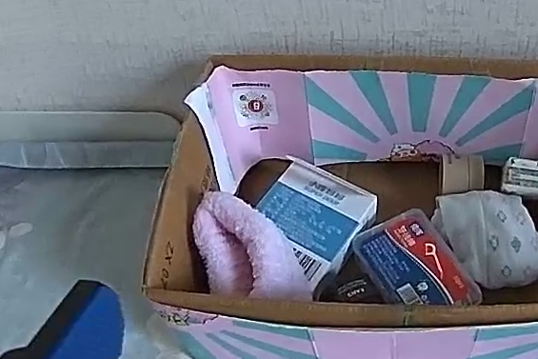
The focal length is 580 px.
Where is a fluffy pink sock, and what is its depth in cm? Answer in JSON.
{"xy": [236, 248], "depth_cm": 30.0}
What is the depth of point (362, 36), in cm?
37.2
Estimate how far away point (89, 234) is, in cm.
38.7
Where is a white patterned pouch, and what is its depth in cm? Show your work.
Location: (494, 229)
Opposite edges: (462, 192), (525, 286)
Size in the image = √((525 − 462)² + (286 − 192)²) = 113 px
True size ≈ 7.1 cm
Distance from the camera = focal length × true size / size in the image = 580 × 7.1 / 113 = 36.4 cm
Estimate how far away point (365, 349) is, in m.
0.260
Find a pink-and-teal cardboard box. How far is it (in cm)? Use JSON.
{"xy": [447, 349], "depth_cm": 26.1}
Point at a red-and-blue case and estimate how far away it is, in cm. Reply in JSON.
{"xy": [418, 260], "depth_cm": 34.4}
